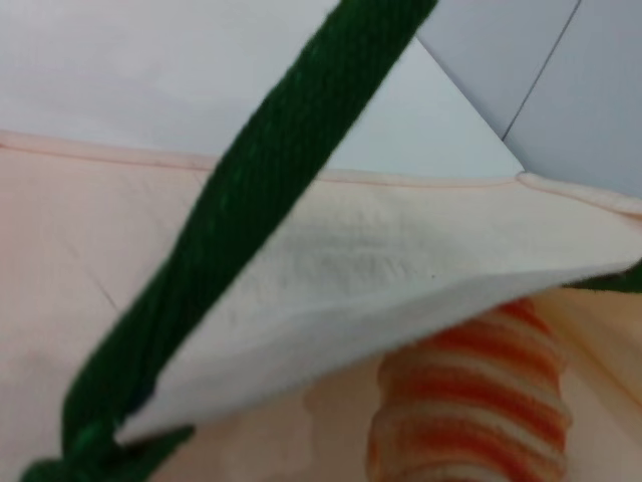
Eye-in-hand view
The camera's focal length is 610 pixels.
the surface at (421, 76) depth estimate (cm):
56.4
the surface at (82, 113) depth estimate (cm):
39.2
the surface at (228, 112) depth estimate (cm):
43.5
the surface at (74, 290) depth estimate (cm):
28.9
